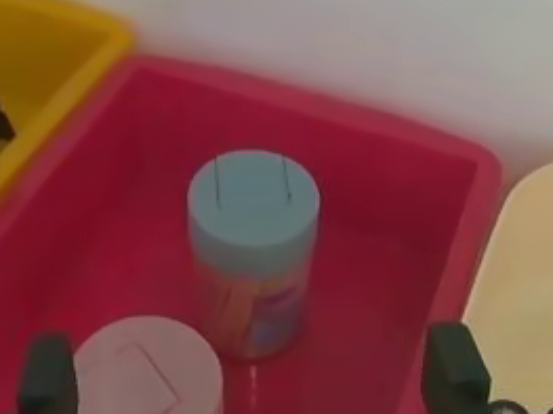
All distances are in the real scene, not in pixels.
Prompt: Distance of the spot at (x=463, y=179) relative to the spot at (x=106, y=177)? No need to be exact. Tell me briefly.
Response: Estimated: 16 centimetres.

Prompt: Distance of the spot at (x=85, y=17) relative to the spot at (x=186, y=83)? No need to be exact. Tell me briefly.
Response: Estimated: 7 centimetres.

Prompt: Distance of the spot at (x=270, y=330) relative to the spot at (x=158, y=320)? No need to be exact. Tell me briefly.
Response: Estimated: 8 centimetres.

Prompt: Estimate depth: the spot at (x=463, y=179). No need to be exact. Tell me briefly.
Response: Around 36 centimetres.

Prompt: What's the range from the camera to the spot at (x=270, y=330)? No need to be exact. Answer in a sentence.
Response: The camera is 34 centimetres from the spot at (x=270, y=330).

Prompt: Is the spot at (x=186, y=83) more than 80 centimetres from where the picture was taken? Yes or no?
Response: No.

